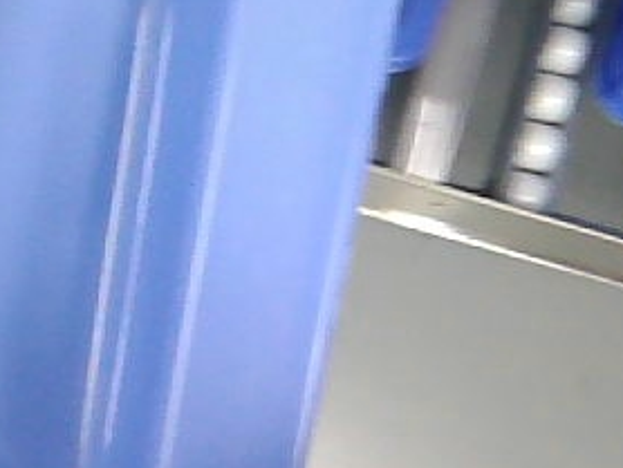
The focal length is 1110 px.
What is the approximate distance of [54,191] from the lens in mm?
160

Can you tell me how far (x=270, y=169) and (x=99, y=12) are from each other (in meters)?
0.08

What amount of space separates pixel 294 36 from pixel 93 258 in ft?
0.24

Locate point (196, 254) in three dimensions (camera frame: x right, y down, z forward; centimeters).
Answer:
(-1.0, 0.2, 9.3)

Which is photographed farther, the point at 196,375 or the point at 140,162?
the point at 140,162

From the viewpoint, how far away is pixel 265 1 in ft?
0.31

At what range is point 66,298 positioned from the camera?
0.521ft

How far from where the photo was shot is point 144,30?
0.16 metres

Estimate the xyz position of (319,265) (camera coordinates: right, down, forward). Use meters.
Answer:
(0.001, 0.003, 0.095)

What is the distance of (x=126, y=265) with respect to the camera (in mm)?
149

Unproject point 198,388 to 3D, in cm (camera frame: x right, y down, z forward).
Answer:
(-0.9, 1.3, 9.3)

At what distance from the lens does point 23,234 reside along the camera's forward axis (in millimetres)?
159

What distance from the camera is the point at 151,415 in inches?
3.76

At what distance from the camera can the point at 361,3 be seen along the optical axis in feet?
0.32

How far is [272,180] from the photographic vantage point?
0.09m

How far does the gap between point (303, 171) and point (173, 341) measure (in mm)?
18

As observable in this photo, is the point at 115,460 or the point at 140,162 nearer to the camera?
the point at 115,460

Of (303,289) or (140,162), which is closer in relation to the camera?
(303,289)
